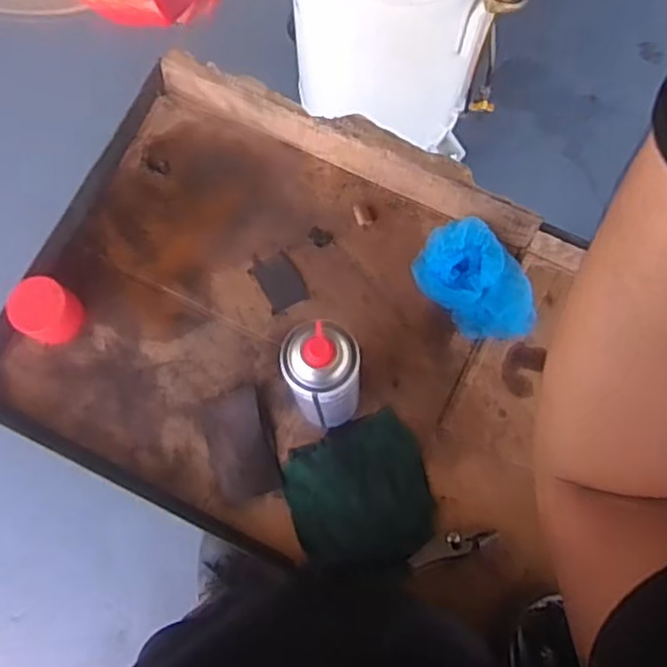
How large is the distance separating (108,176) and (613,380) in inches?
27.49

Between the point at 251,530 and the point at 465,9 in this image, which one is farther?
the point at 465,9

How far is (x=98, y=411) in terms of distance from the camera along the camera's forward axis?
0.764m

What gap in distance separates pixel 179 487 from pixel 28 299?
0.844ft

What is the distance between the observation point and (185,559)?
151.5 centimetres

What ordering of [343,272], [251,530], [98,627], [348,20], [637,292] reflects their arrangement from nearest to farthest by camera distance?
[637,292], [251,530], [343,272], [348,20], [98,627]

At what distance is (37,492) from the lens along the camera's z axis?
1.634 m

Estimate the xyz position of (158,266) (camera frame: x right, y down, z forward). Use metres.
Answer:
(-0.204, -0.078, 0.803)

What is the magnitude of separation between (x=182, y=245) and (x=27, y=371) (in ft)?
0.733

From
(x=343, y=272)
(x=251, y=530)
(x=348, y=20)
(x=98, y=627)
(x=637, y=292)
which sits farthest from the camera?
(x=98, y=627)

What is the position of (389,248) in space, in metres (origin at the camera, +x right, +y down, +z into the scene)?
(0.064, -0.097, 0.791)

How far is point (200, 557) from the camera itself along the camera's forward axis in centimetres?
145.1

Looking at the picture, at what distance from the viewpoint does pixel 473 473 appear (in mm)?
725

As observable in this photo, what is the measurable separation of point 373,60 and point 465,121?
0.343 m

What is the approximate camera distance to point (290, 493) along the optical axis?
729 millimetres

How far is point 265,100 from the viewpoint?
31.19 inches

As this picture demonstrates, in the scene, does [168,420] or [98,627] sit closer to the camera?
[168,420]

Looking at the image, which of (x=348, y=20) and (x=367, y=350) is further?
(x=348, y=20)

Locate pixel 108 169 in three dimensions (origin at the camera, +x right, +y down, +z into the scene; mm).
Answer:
(-269, -196, 827)

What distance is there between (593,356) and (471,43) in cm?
111.2

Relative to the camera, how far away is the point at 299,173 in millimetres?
822

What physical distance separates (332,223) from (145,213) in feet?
0.728

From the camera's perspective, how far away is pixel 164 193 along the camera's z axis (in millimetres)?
823
